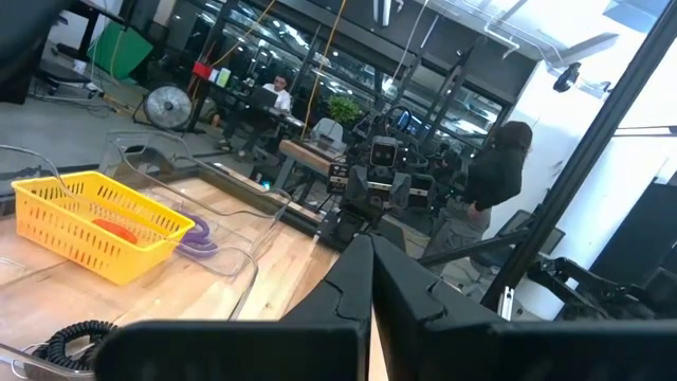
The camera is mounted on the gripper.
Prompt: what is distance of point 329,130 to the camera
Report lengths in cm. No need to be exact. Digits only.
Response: 286

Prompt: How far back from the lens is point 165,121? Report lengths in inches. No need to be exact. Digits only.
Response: 157

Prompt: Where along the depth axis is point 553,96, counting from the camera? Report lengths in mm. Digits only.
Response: 4059

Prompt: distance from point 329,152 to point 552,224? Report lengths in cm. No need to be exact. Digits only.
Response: 184

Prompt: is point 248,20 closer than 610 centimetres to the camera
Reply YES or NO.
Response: YES

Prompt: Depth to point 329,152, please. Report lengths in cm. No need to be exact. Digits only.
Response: 245

